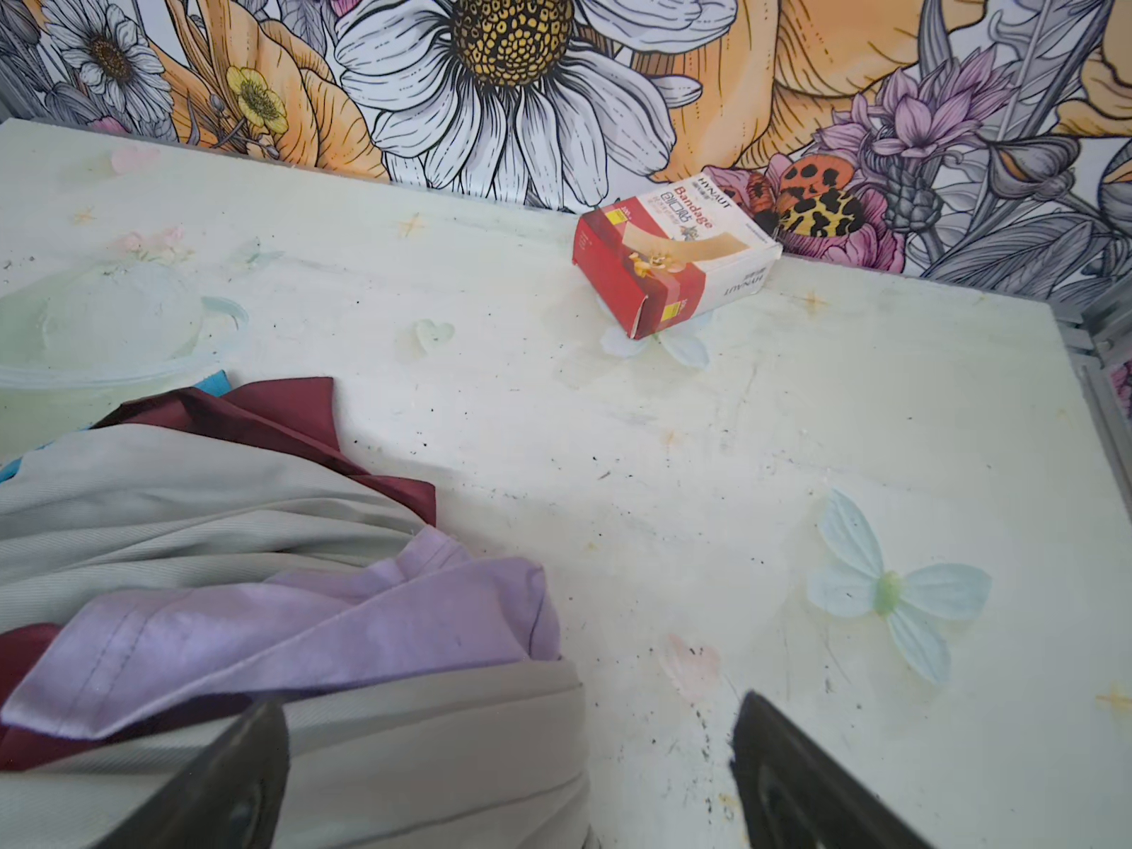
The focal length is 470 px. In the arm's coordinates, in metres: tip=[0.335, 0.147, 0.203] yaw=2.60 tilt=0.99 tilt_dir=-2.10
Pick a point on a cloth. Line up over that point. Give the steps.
Cloth: pixel (431, 611)
Going straight down, the gripper lands at: (509, 728)
Gap right in the picture: about -0.028 m
Gap up in the picture: about 0.035 m
Picture right, in the arm's axes = (cos(yaw), sin(yaw)) = (cos(2.60), sin(2.60)) = (-0.857, 0.516)
Picture up, in the arm's axes = (-sin(yaw), cos(yaw)) = (-0.516, -0.857)
Move = gap right * picture right + gap up * picture up = -0.028 * (-0.857, 0.516) + 0.035 * (-0.516, -0.857) = (0.006, -0.044) m
Goal = tip + move = (0.335, 0.147) + (0.006, -0.044) = (0.341, 0.103) m
Distance to move = sqrt(0.006^2 + (-0.044)^2) = 0.044 m
Lined up before the move (within 0.02 m)? 0.044 >= 0.02, so no
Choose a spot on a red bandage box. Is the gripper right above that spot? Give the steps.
Red bandage box: pixel (672, 252)
Going straight down, the gripper lands at: (509, 728)
Gap right in the picture: about 0.133 m
Gap up in the picture: about 0.316 m
Picture right, in the arm's axes = (cos(yaw), sin(yaw)) = (cos(2.60), sin(2.60)) = (-0.857, 0.516)
Picture up, in the arm's axes = (-sin(yaw), cos(yaw)) = (-0.516, -0.857)
Move = gap right * picture right + gap up * picture up = 0.133 * (-0.857, 0.516) + 0.316 * (-0.516, -0.857) = (-0.277, -0.202) m
Goal = tip + move = (0.335, 0.147) + (-0.277, -0.202) = (0.058, -0.055) m
Distance to move = sqrt((-0.277)^2 + (-0.202)^2) = 0.343 m
Lined up (within 0.02 m)? 0.343 >= 0.02, so no
